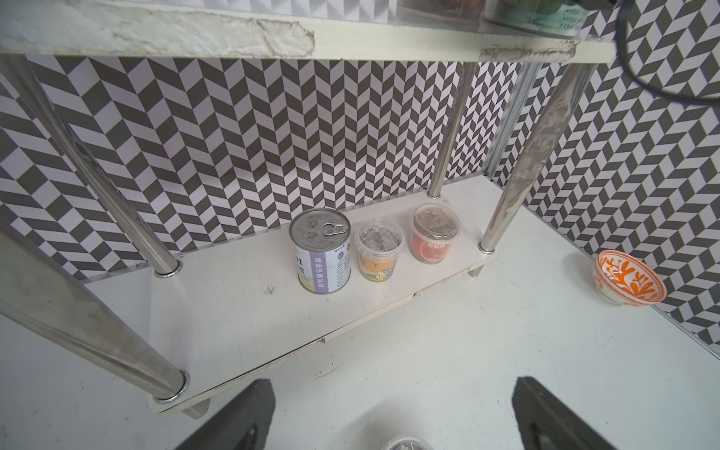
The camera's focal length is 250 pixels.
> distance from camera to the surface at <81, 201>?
About 34.1cm.
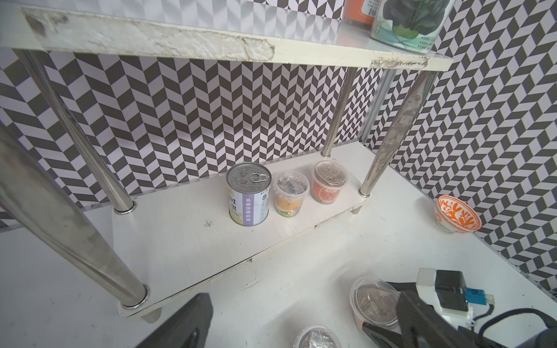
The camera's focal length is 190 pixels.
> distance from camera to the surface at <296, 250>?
About 41.8cm.
